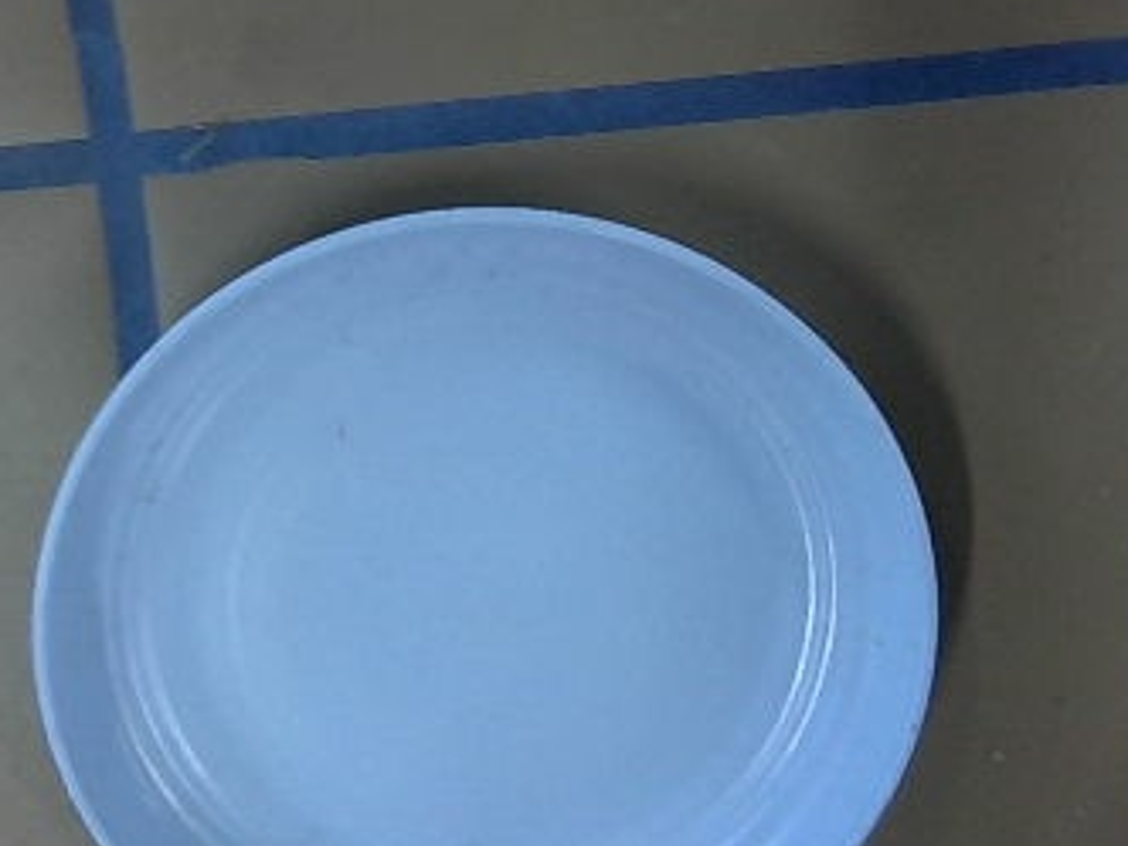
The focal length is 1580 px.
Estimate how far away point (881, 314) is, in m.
0.357
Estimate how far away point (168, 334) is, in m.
0.330
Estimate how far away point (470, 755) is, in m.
0.381
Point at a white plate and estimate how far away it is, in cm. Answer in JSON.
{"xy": [487, 626], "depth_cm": 37.3}
